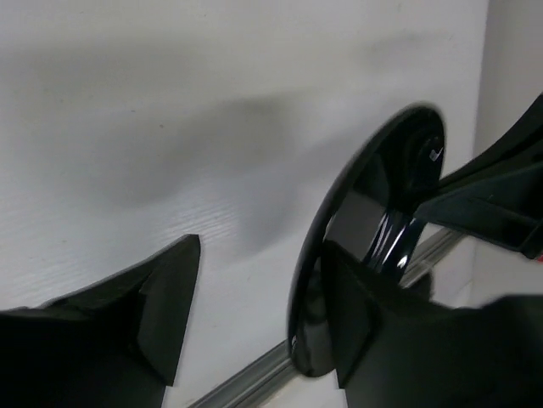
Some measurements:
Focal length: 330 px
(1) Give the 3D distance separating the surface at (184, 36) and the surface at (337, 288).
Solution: The distance separating the surface at (184, 36) and the surface at (337, 288) is roughly 9.3 inches.
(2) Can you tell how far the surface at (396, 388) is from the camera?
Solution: From where the picture was taken, the surface at (396, 388) is about 2.5 inches away.
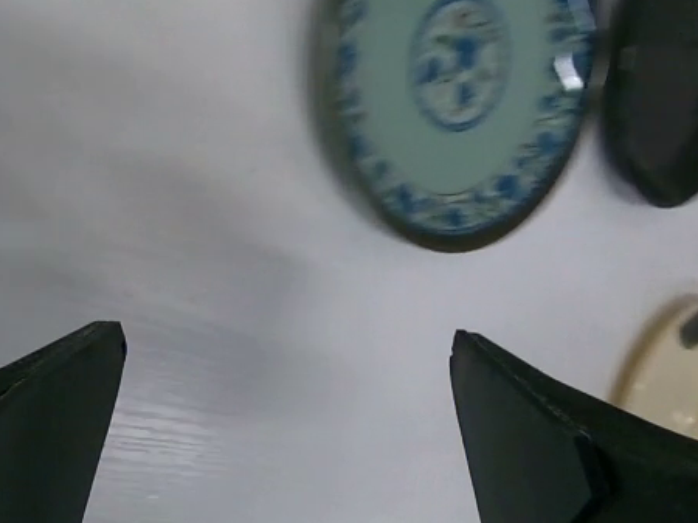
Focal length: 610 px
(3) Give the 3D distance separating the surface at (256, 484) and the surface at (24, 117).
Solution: The distance separating the surface at (256, 484) and the surface at (24, 117) is roughly 6.4 inches.
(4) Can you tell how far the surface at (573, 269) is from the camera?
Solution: From where the picture was taken, the surface at (573, 269) is about 13.4 inches away.
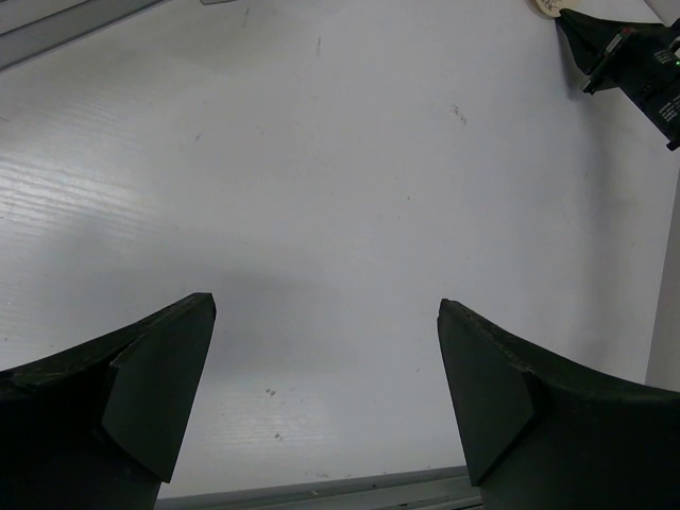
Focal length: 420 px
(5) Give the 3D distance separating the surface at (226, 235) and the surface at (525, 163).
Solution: The distance separating the surface at (226, 235) and the surface at (525, 163) is roughly 14.9 inches.
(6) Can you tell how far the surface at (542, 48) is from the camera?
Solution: From where the picture was taken, the surface at (542, 48) is about 20.2 inches away.
